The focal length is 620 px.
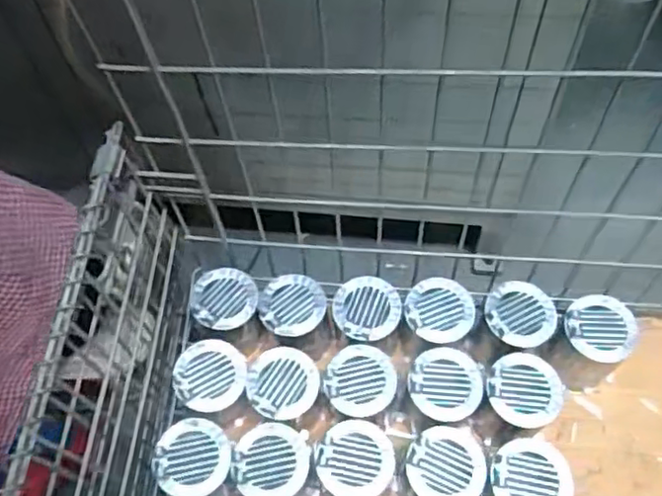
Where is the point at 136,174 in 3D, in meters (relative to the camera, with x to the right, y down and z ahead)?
(-0.217, -0.082, 0.697)

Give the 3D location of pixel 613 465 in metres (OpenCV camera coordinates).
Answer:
(0.351, 0.271, 0.776)

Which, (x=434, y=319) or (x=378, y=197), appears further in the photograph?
(x=378, y=197)

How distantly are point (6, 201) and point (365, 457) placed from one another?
1.496 feet

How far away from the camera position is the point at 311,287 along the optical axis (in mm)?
821

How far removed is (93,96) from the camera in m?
0.80

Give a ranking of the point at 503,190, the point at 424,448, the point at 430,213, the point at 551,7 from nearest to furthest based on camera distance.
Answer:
the point at 551,7, the point at 424,448, the point at 503,190, the point at 430,213

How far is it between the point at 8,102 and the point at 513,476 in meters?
0.78

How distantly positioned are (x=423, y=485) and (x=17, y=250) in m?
0.47

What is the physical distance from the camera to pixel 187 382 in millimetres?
742

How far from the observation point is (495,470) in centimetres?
68.6

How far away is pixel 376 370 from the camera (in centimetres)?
74.8

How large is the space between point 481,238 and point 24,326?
678mm

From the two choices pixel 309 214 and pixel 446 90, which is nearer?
pixel 446 90

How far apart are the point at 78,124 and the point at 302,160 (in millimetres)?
309

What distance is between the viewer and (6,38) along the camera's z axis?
752 mm

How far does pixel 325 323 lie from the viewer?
835 mm

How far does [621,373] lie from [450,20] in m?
0.51

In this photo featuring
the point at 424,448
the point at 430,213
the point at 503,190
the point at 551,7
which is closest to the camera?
the point at 551,7

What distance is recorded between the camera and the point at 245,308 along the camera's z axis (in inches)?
31.48

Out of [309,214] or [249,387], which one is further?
[309,214]

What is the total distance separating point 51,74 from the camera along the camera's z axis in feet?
2.57

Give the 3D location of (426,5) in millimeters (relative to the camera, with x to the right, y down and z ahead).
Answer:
(115, -293, 752)
